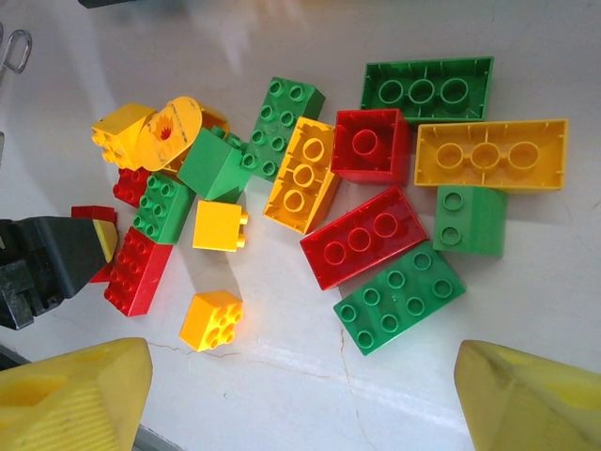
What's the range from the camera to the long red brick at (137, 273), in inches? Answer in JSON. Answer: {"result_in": 10.9}
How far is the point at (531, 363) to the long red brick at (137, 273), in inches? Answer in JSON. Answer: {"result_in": 10.3}
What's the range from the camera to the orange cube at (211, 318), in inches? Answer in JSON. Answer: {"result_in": 9.1}
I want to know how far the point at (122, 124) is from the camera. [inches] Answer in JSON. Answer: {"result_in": 10.5}
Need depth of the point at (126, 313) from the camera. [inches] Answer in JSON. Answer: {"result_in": 11.1}
